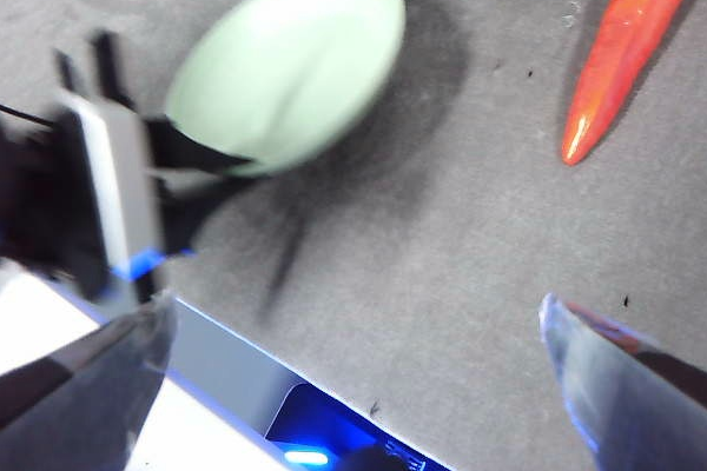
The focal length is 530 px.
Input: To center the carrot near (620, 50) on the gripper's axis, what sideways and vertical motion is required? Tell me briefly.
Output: You'd move 154mm to the right and 44mm up.
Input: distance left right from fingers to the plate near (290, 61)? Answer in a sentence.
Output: With respect to the gripper tips, the lateral displacement of the plate near (290, 61) is 58mm to the left.
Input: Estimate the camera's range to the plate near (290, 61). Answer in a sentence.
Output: The z-distance from the camera to the plate near (290, 61) is 425mm.
